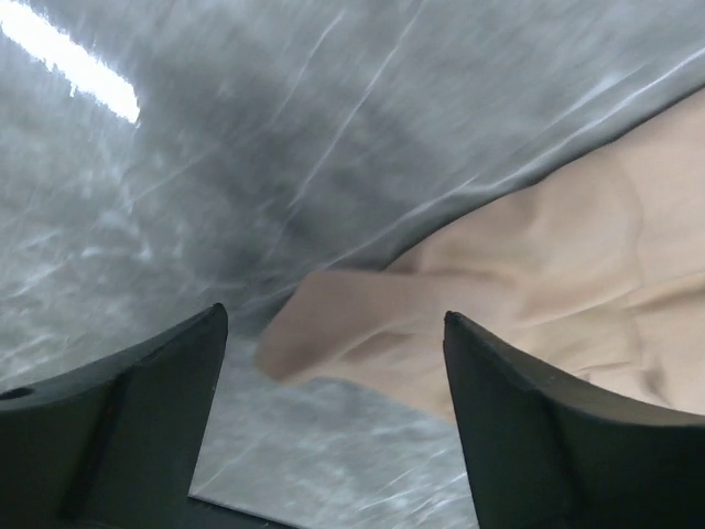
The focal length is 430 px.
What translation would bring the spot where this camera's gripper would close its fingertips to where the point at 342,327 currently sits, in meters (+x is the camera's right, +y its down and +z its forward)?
(0.002, 0.009, 0.040)

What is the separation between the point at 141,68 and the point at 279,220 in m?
0.07

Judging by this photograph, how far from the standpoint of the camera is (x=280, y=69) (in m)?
0.14

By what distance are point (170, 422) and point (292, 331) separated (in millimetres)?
89

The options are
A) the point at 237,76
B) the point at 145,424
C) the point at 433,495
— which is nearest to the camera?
the point at 145,424

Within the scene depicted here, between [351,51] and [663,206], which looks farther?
[663,206]

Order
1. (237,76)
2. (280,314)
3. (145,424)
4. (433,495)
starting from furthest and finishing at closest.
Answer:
(433,495)
(280,314)
(237,76)
(145,424)

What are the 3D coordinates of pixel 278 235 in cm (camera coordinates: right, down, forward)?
(-2.9, -1.3, 17.4)

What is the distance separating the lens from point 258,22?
0.445 ft

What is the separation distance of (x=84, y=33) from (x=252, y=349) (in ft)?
0.44

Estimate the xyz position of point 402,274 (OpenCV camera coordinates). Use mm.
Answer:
(23, 3, 190)

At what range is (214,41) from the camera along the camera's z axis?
0.14 m

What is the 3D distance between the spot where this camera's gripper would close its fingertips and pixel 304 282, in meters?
0.04

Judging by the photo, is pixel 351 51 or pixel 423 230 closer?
pixel 351 51

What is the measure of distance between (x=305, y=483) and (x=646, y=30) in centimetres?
27.9

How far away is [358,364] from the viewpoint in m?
0.21

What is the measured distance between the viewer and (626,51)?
168 millimetres

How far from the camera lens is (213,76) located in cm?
14.0

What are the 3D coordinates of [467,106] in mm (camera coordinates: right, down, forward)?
(45, -62, 165)

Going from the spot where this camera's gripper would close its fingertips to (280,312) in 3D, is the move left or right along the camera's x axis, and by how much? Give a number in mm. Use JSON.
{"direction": "left", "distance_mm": 25}

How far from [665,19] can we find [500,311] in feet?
0.43

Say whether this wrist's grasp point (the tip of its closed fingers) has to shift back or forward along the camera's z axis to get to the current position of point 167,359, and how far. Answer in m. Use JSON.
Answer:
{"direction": "back", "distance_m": 0.047}

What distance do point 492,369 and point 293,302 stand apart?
108 millimetres

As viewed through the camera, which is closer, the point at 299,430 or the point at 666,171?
the point at 666,171

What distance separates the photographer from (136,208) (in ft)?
0.51

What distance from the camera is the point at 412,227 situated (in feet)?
0.61

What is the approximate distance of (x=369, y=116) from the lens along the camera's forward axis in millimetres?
158
